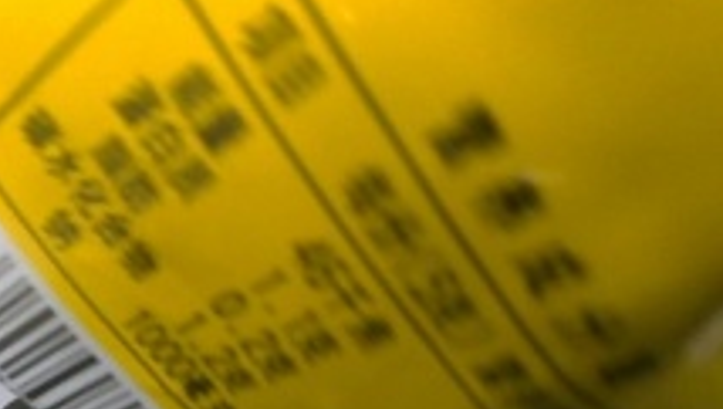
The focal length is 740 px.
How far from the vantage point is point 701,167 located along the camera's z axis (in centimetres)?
5.2

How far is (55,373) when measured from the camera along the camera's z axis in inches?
2.08

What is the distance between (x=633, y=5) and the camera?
49 mm

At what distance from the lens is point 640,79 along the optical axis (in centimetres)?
5.0

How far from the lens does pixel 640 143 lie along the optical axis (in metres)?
0.052

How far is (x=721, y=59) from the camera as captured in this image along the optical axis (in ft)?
0.163
